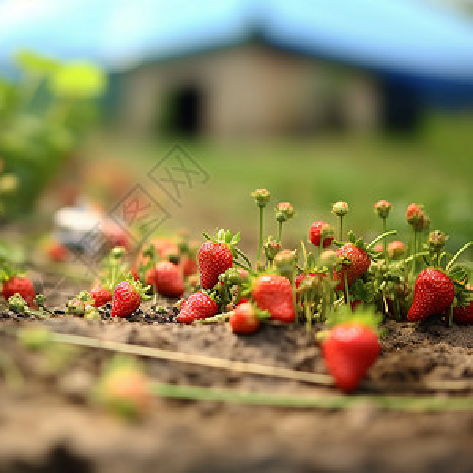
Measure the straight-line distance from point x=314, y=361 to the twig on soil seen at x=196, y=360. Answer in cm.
6.7

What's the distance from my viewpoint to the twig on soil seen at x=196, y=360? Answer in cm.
55.0

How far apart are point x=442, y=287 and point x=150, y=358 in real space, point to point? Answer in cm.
21.6

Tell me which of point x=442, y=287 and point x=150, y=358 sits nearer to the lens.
point x=150, y=358

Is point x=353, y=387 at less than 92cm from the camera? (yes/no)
yes

